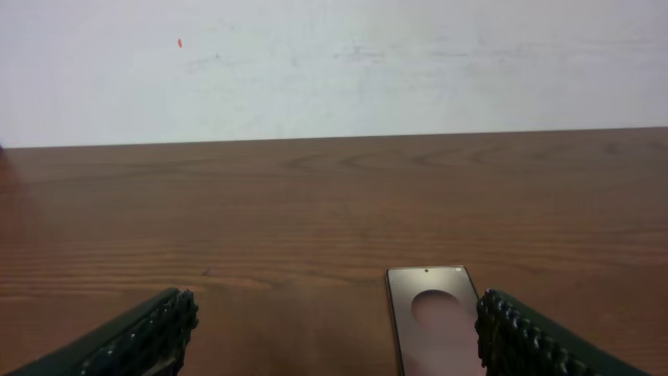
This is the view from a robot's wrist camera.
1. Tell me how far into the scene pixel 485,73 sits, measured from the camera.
0.582 metres
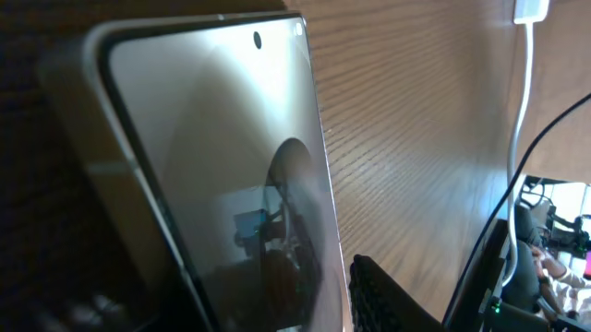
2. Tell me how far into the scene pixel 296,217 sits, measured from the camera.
0.101 metres
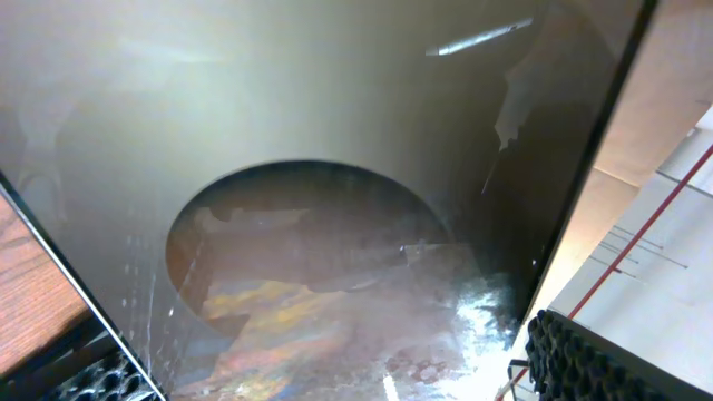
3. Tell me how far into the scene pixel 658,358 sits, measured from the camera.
2.522 metres
